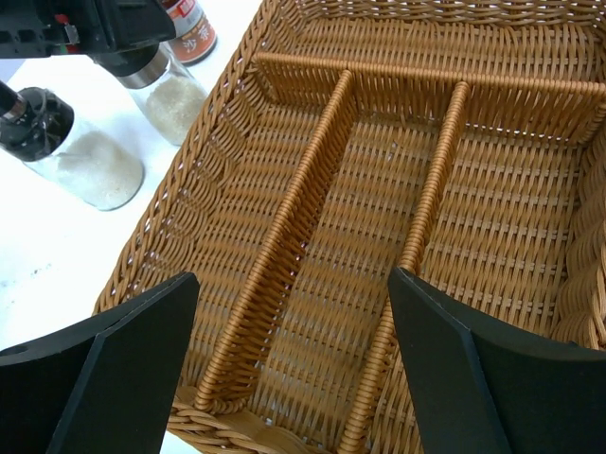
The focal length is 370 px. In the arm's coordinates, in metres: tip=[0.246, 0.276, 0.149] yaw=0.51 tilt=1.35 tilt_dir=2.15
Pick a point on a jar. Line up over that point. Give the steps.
Jar: pixel (53, 141)
Going straight down, the gripper lands at: (346, 334)
Error right in the image ≈ -0.207 m
Error up in the image ≈ 0.143 m
Image right, in the arm's axes = (cos(yaw), sin(yaw)) = (cos(0.51), sin(0.51)) = (0.873, 0.488)
Image up, in the arm's axes = (-sin(yaw), cos(yaw)) = (-0.488, 0.873)
Move = error right * image right + error up * image up = -0.207 * (0.873, 0.488) + 0.143 * (-0.488, 0.873) = (-0.250, 0.024) m
Target = tip + move = (0.246, 0.276) + (-0.250, 0.024) = (-0.004, 0.300) m
Length of the move = sqrt((-0.250)^2 + 0.024^2) = 0.251 m
Lined up before the move (within 0.02 m)? 0.251 >= 0.02, so no
